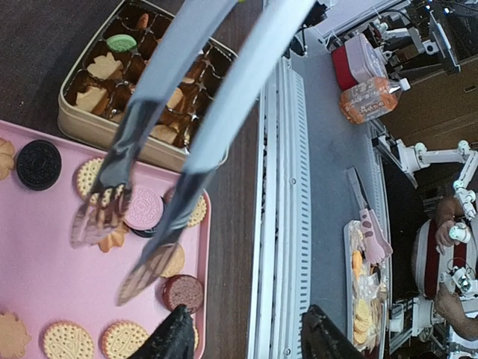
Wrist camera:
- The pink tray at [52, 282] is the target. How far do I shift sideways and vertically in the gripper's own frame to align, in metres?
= 0.174 to the left and 0.060 down
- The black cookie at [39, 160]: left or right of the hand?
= left
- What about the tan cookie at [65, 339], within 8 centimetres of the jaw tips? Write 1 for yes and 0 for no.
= 0
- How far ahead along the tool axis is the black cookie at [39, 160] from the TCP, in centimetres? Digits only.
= 10.4
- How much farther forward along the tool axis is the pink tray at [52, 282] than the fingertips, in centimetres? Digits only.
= 5.4
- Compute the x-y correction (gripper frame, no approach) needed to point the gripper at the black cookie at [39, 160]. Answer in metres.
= 0.189 to the left and 0.037 up
